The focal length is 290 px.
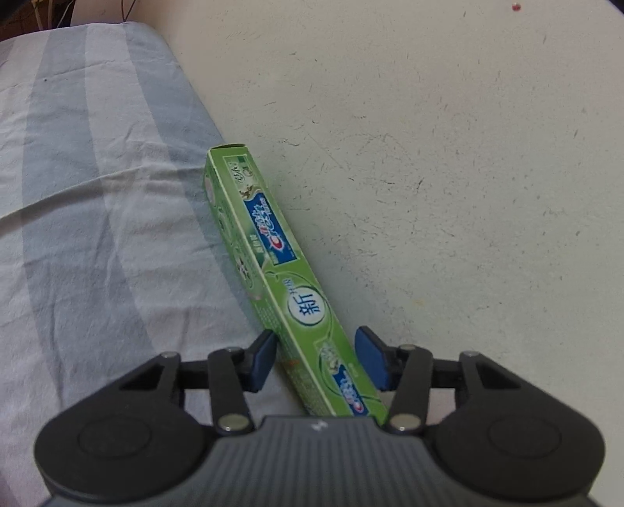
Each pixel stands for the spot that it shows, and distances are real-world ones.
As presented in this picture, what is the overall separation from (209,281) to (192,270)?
0.011 m

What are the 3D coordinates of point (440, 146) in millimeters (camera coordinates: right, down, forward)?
(65, -66, 136)

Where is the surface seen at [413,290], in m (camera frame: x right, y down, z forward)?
(0.060, 0.014, 0.178)

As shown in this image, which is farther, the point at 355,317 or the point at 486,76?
the point at 355,317

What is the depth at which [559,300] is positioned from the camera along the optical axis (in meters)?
0.116

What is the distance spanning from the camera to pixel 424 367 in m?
0.082

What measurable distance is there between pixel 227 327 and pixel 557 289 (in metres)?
0.180

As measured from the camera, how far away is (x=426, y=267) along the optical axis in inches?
6.58

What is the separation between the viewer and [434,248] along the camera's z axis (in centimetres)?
16.0

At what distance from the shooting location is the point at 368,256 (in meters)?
0.191

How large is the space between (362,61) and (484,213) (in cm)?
11.5

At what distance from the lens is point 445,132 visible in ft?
0.429

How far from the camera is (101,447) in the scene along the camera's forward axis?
0.123 feet

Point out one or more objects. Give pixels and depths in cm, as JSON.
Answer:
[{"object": "striped bed sheet", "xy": [90, 202], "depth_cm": 12.6}, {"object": "wall", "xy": [449, 156], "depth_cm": 13.5}, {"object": "green toothpaste box", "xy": [269, 249], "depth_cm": 13.9}]

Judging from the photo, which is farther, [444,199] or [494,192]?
[444,199]

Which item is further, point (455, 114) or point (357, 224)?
point (357, 224)

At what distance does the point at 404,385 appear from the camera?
73 millimetres

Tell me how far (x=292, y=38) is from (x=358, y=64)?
0.065 metres
